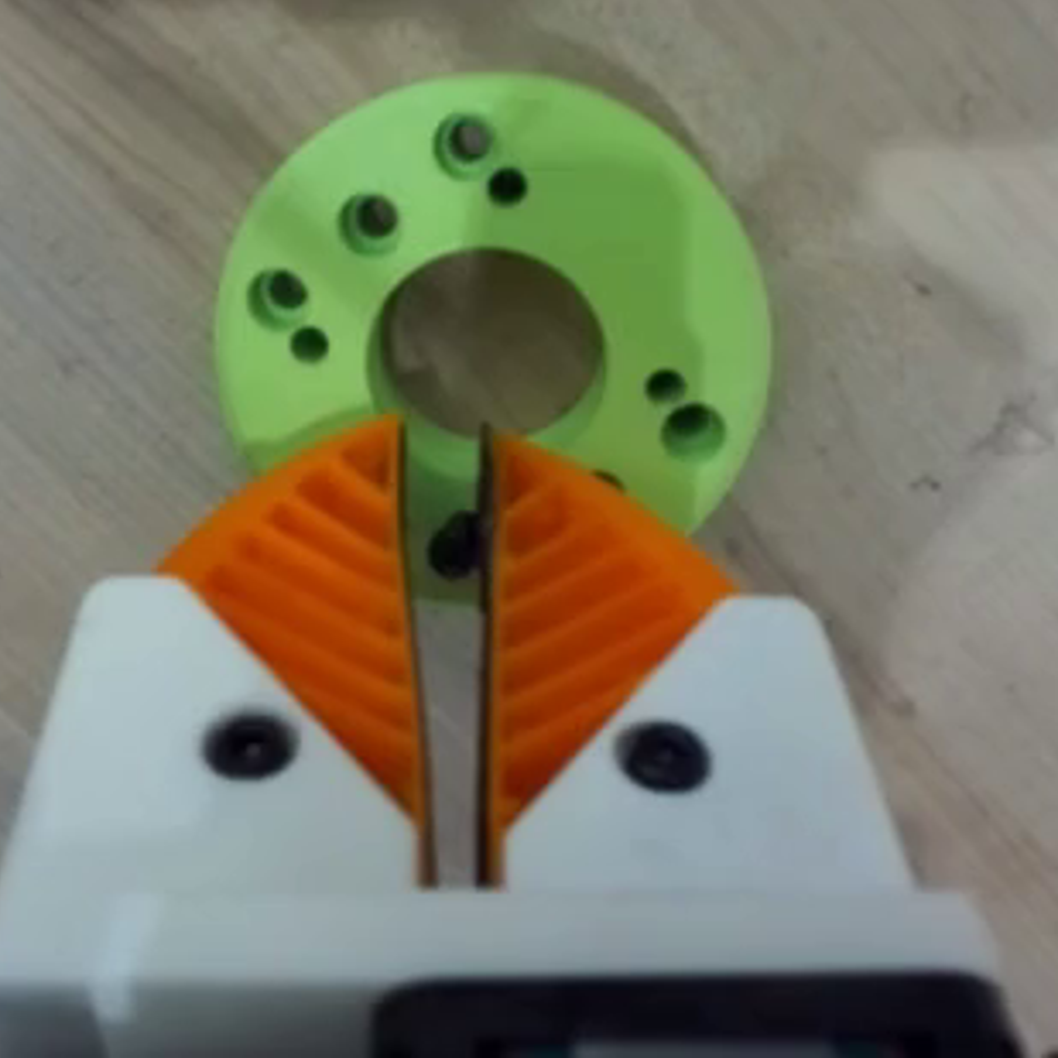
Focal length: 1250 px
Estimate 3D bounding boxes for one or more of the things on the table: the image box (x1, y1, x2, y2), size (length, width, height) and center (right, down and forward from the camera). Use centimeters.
1. green ring: [216, 75, 774, 596], [8.4, 7.5, 2.8], [-0.6, -3.5, 20.1] cm

